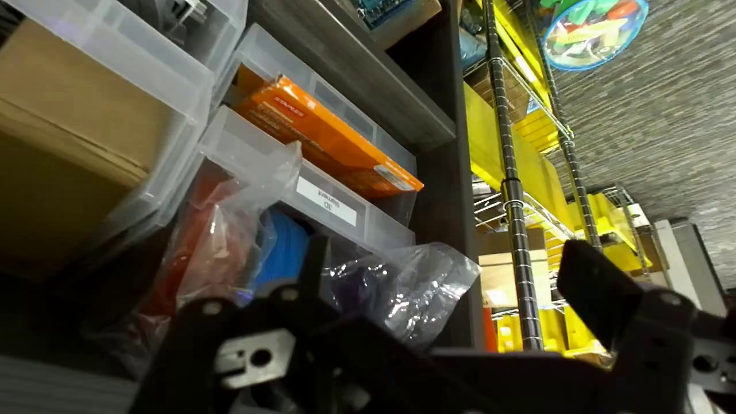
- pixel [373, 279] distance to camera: 0.43 meters
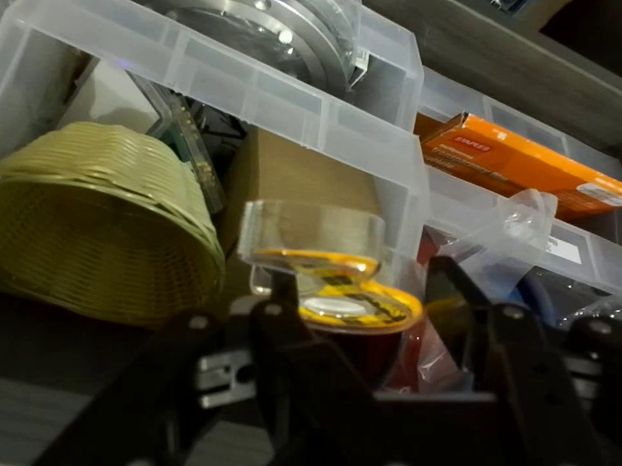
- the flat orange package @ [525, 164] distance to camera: 0.46 meters
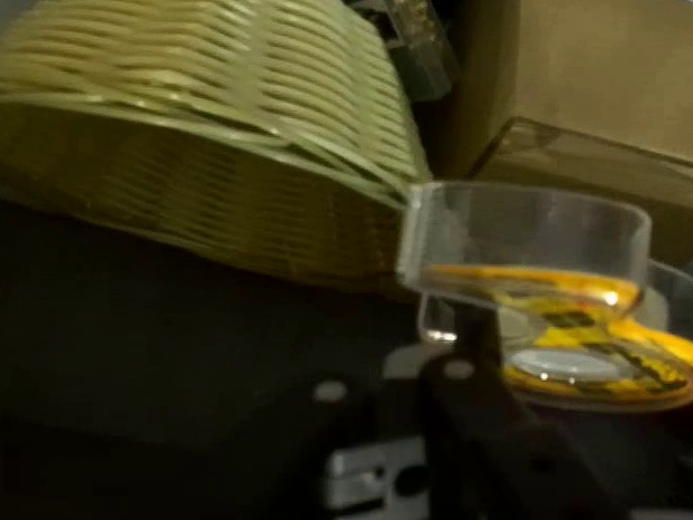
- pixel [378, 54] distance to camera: 0.25 meters
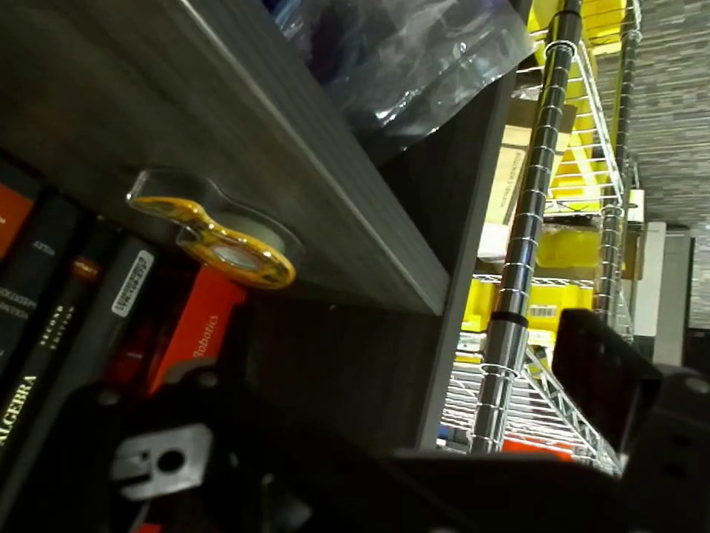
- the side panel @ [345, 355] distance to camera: 0.33 meters
